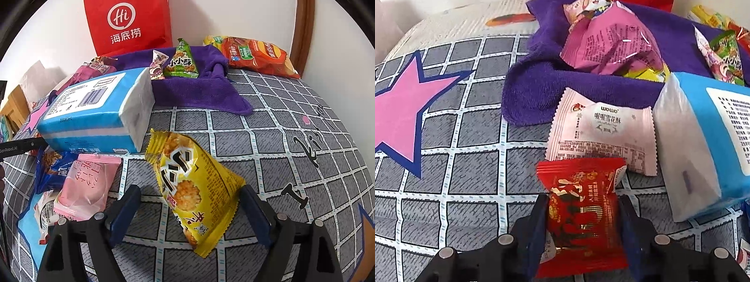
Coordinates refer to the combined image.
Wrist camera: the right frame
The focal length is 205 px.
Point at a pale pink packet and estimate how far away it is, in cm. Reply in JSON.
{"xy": [603, 134], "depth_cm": 13.4}
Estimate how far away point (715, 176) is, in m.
0.088
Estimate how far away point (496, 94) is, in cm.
16.6
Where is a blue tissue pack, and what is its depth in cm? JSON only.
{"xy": [735, 138], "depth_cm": 9.6}
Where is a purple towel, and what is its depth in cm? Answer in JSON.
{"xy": [532, 90], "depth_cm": 13.8}
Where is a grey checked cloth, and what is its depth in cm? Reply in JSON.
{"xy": [430, 184], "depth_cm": 11.5}
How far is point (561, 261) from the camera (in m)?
0.100
